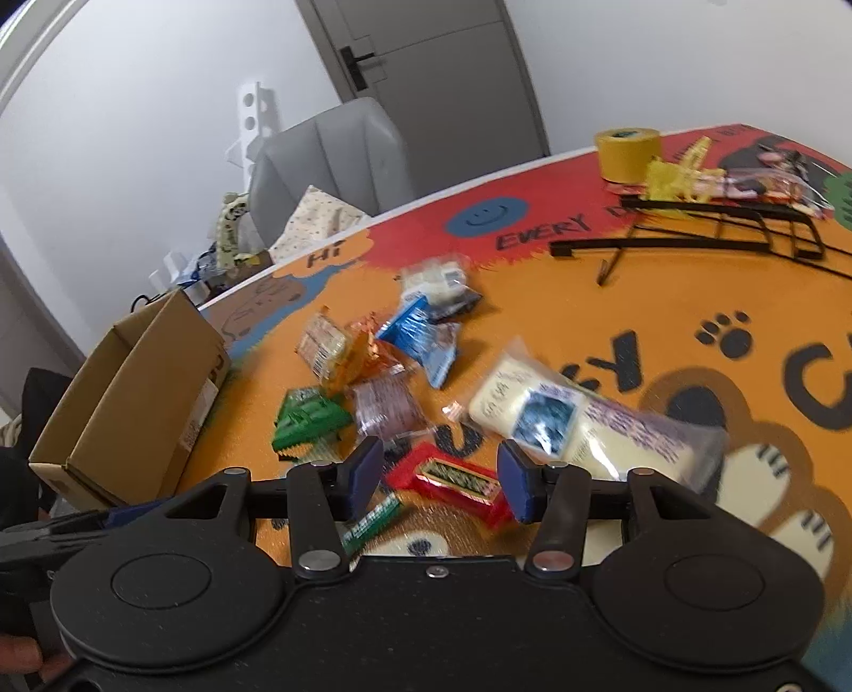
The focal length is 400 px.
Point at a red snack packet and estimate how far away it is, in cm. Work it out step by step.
Location: (427, 471)
Endpoints: (446, 502), (463, 460)
Apparent size = sqrt((463 - 446)^2 + (502 - 460)^2) = 45 px
Physical size: about 2.3 cm
Distance from the camera = focal length * physical size / apparent size = 400 * 2.3 / 45 = 20.4 cm
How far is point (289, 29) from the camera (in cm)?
126.9
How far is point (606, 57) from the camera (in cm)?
86.0
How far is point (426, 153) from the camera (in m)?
1.77
